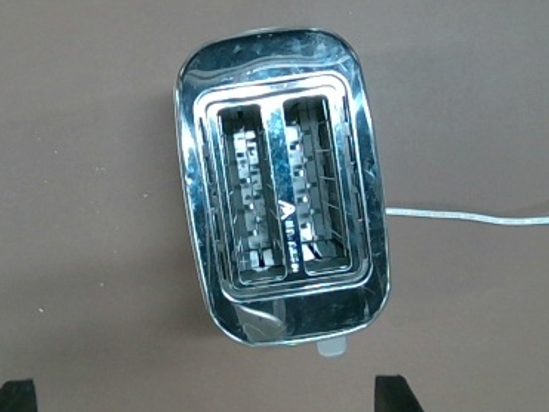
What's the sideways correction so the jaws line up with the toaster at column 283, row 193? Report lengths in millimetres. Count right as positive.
44
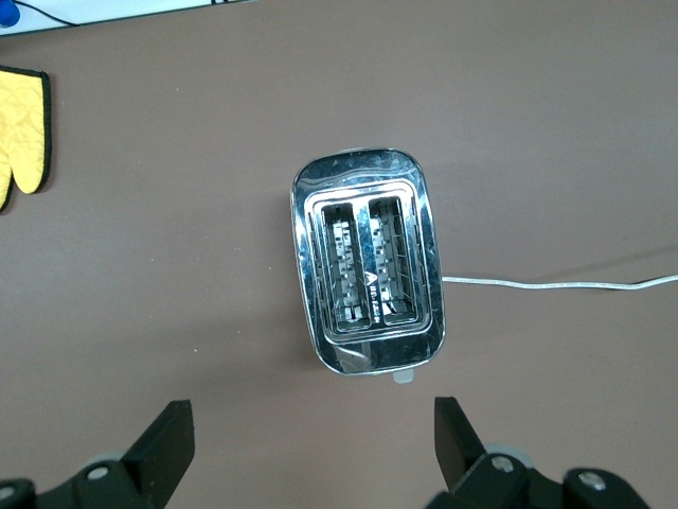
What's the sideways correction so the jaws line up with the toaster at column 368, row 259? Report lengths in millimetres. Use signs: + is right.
42
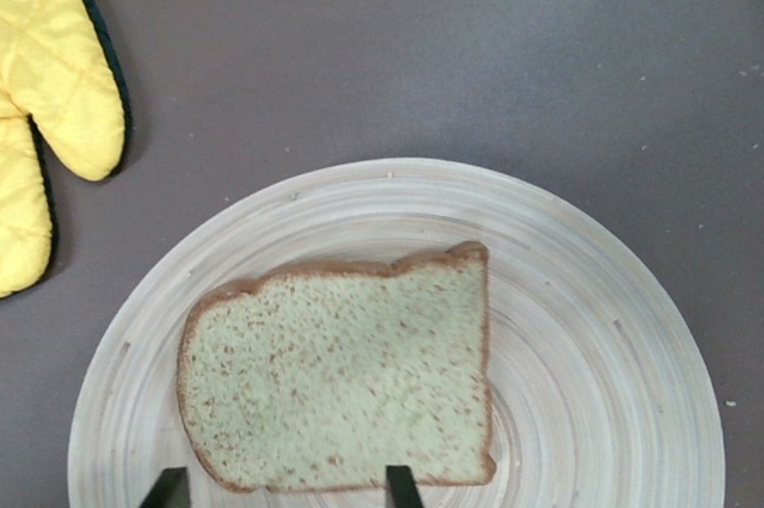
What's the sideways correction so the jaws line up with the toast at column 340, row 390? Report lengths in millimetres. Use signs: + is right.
20
